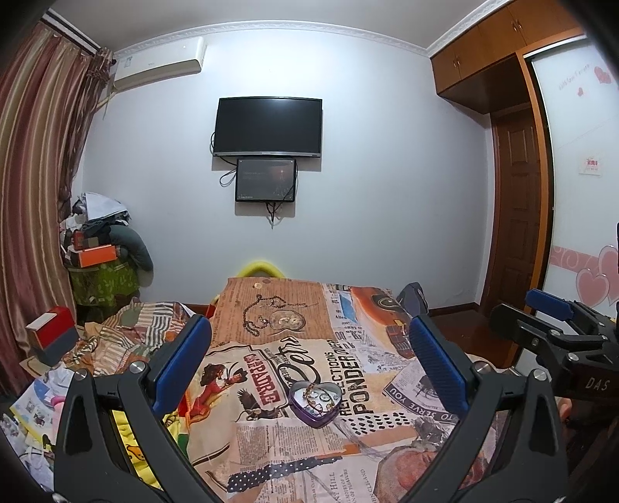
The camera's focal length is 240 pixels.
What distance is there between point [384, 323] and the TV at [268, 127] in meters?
~1.36 meters

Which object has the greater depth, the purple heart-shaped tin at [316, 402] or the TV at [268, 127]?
the TV

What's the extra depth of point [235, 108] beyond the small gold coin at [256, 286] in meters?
~0.43 meters

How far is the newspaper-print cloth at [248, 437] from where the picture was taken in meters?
~0.31 meters

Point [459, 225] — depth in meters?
~1.83 meters

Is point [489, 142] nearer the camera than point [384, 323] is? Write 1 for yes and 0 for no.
0

